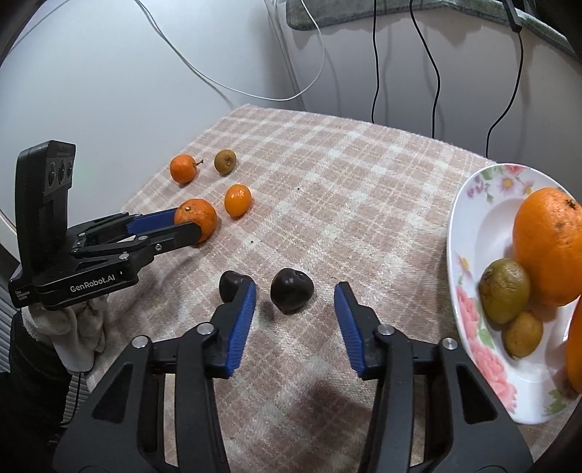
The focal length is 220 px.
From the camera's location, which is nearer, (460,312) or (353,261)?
(460,312)

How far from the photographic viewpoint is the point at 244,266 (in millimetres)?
159

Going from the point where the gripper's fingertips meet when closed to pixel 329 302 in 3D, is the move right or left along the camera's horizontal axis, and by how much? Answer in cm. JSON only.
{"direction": "right", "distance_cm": 2.0}

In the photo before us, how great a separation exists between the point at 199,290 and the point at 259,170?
13.3 centimetres

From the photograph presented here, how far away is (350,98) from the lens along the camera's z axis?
15.67 inches

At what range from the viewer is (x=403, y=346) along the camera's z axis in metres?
0.06

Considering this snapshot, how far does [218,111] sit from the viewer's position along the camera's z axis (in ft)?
1.17

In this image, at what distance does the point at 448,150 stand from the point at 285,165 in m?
0.17

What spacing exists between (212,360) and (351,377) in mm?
75

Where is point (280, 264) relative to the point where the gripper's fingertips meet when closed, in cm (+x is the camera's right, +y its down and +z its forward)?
(-0.9, -1.3, 2.3)

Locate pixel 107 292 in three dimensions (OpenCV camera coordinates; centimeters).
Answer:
(-10.9, 3.7, 9.4)

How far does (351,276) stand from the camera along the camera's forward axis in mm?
133

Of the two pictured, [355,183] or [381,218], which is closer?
[381,218]

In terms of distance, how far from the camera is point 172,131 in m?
0.31

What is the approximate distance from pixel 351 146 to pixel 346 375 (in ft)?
0.64

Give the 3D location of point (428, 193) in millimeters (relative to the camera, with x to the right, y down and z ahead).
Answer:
(107, -29, 152)

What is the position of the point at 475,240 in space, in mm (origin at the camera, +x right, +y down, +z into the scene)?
(108, 6, 100)

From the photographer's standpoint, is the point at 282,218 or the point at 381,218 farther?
the point at 282,218

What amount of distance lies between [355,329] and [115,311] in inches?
8.67

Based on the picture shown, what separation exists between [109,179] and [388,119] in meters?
0.51

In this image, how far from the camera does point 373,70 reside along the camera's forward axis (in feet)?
1.03

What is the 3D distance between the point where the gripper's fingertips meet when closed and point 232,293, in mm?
38

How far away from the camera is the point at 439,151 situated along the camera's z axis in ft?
0.57

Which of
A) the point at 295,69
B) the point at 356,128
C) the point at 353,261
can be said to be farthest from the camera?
the point at 295,69

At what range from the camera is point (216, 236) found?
0.610 ft

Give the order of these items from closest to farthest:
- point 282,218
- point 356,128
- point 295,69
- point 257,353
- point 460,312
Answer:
point 460,312 → point 257,353 → point 282,218 → point 356,128 → point 295,69

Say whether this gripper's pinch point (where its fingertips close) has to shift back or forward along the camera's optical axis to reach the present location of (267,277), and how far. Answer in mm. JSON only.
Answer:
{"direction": "forward", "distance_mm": 20}
